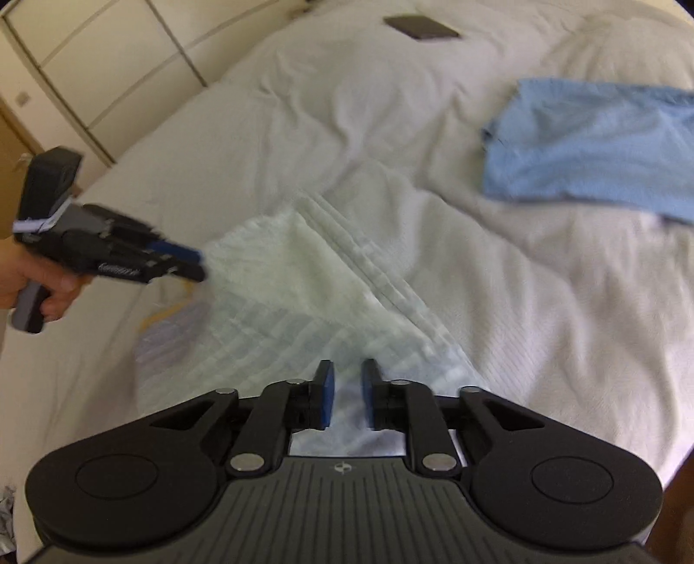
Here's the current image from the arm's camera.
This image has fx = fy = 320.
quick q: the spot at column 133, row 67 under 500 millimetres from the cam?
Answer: Nope
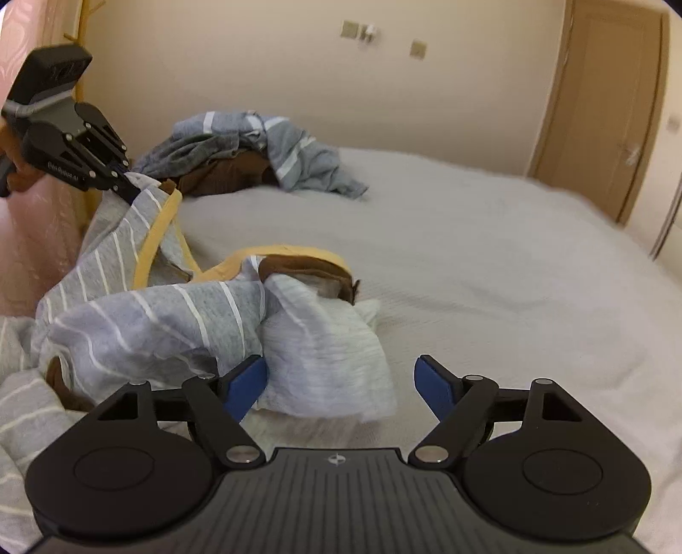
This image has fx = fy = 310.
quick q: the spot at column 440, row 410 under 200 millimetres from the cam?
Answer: Yep
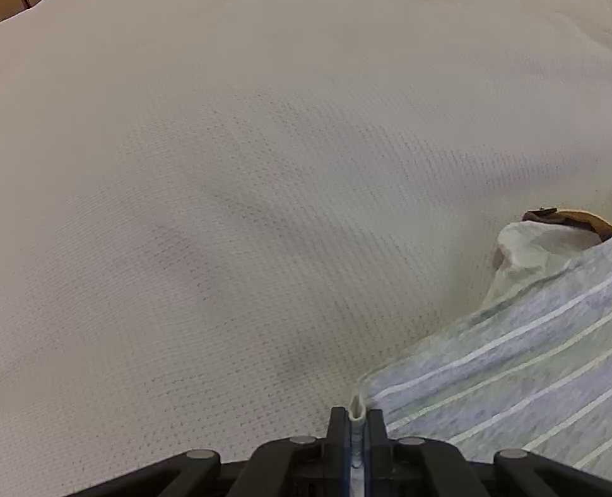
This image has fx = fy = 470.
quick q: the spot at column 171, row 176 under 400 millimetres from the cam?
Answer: Yep
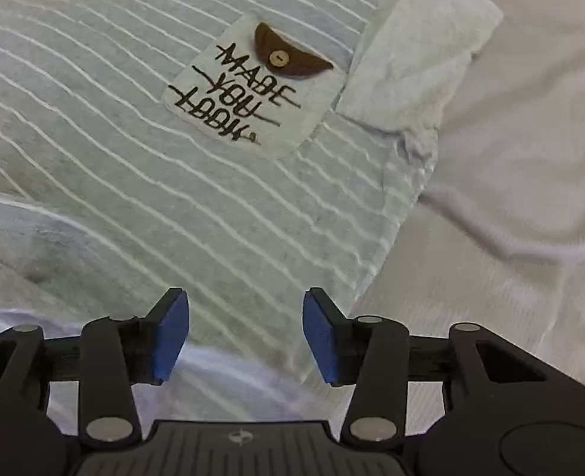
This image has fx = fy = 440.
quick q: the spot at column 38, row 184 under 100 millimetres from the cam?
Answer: Nope
